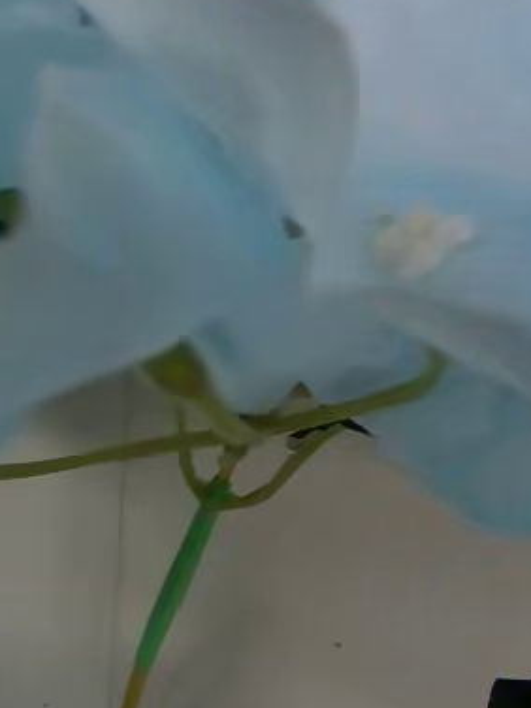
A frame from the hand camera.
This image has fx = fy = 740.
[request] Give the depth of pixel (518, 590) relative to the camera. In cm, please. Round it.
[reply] 16 centimeters.
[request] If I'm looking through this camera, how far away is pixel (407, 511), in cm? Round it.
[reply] 15 centimeters.
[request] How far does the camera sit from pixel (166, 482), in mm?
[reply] 157 millimeters.
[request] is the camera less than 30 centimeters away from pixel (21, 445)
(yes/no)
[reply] Yes.
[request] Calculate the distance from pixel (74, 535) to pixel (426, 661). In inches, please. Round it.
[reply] 3 inches.
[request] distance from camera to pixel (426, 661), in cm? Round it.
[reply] 16 centimeters.
